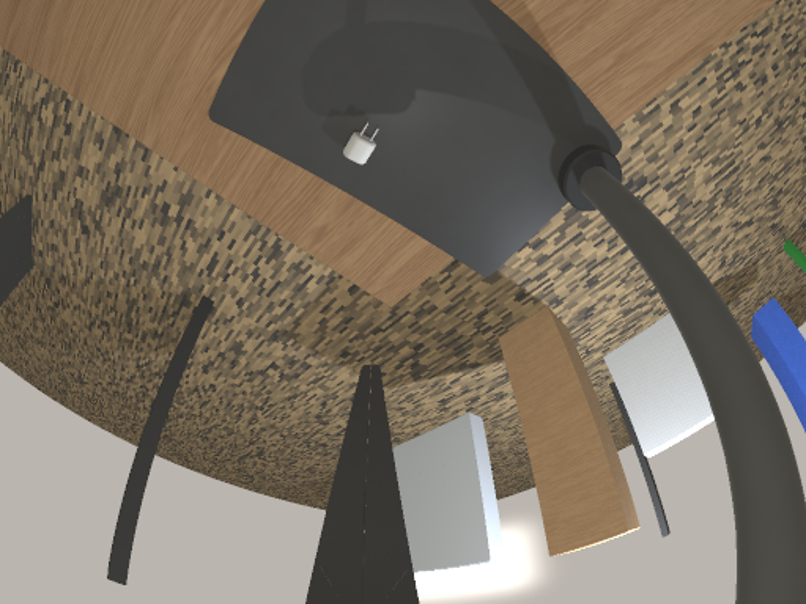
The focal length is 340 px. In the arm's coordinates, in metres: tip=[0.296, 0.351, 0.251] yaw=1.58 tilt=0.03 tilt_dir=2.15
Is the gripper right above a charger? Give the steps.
Charger: at (359, 147)
Spot straight below the gripper: (381, 140)
Error right in the image ≈ -0.023 m
Error up in the image ≈ -0.001 m
Image right, in the arm's axes = (cos(yaw), sin(yaw)) = (cos(1.58), sin(1.58)) = (-0.009, 1.000)
Image up, in the arm's axes = (-sin(yaw), cos(yaw)) = (-1.000, -0.009)
Move = error right × image right + error up × image up = -0.023 × (-0.009, 1.000) + (-0.001) × (-1.000, -0.009) = (0.001, -0.023) m
New position = tip + move = (0.296, 0.351) + (0.001, -0.023) = (0.297, 0.328) m
Length of the move = √(0.001² + (-0.023)²) = 0.023 m
Lined up (within 0.02 m)? 0.023 ≥ 0.02, so no
